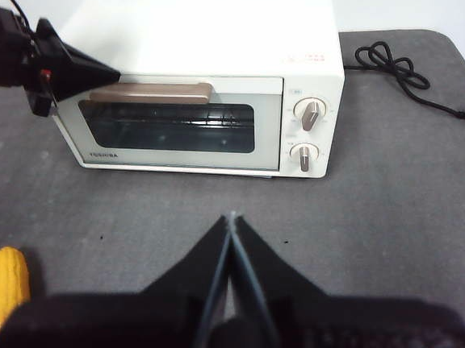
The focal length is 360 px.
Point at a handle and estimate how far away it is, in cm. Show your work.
Location: (151, 91)
Edge pixels: (90, 93), (211, 93)
Size in pixels = 211 − 90 = 121 px
Actual size ≈ 13.6 cm
Distance from the camera = focal length × actual size ÷ size in pixels = 360 × 13.6 ÷ 121 = 40.5 cm
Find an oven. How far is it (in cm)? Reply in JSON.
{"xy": [211, 38], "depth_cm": 44.7}
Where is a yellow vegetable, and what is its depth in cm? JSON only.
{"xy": [6, 292], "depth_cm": 40.9}
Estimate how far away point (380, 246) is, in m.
0.47
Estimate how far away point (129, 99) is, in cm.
40.7
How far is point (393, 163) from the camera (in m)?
0.56
